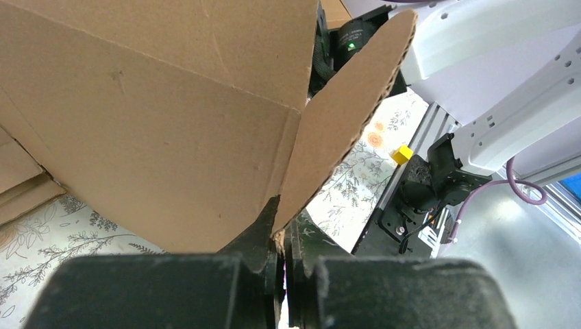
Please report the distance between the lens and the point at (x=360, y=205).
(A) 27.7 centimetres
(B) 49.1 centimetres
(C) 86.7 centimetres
(B) 49.1 centimetres
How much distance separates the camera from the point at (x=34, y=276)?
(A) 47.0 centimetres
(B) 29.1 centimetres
(B) 29.1 centimetres
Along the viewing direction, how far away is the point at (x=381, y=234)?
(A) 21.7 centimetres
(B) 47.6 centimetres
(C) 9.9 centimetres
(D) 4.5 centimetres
(B) 47.6 centimetres
